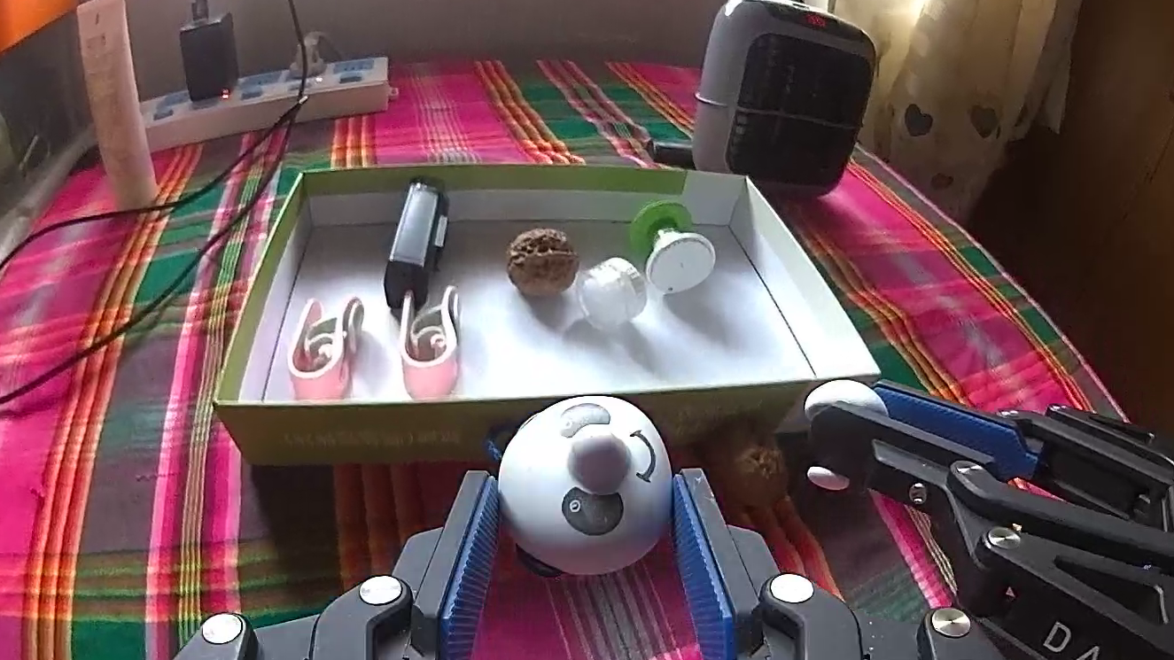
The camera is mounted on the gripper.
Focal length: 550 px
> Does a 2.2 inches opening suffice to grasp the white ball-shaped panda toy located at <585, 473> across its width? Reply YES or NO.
YES
